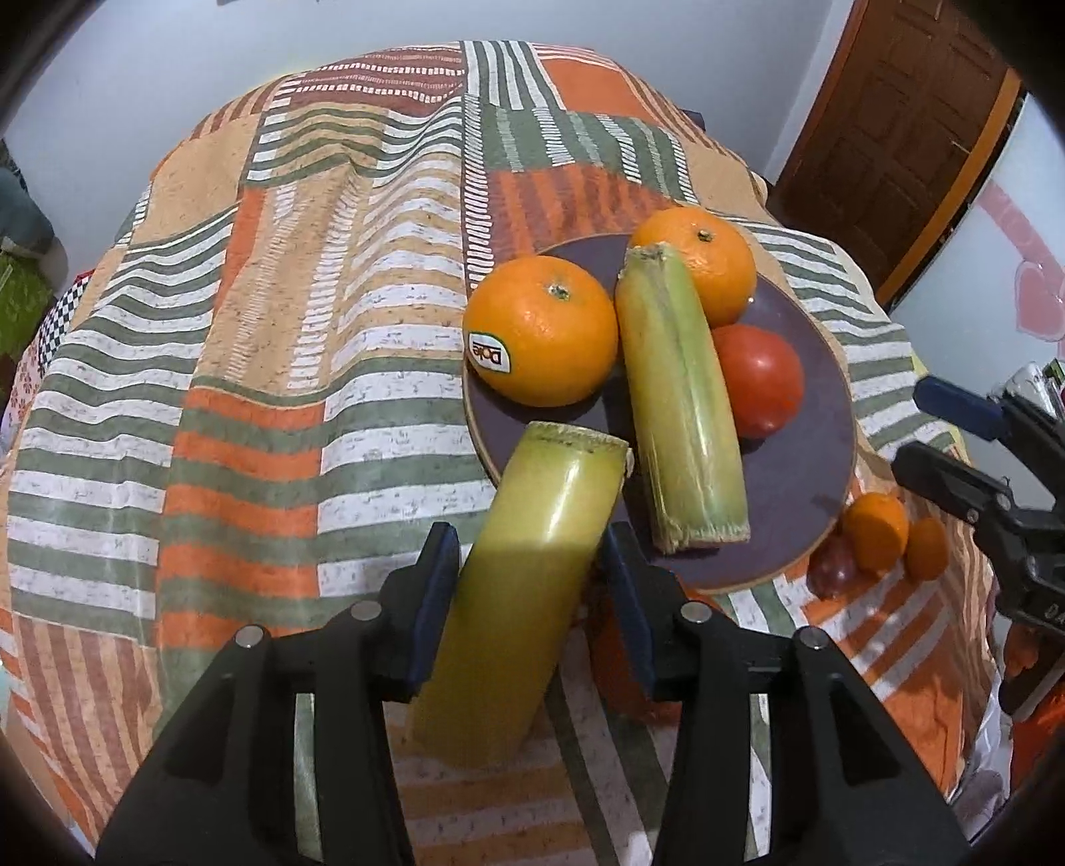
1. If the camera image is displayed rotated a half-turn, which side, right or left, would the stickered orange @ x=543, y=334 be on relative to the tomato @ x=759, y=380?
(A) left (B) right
B
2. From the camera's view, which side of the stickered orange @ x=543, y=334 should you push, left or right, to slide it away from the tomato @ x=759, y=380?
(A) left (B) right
B
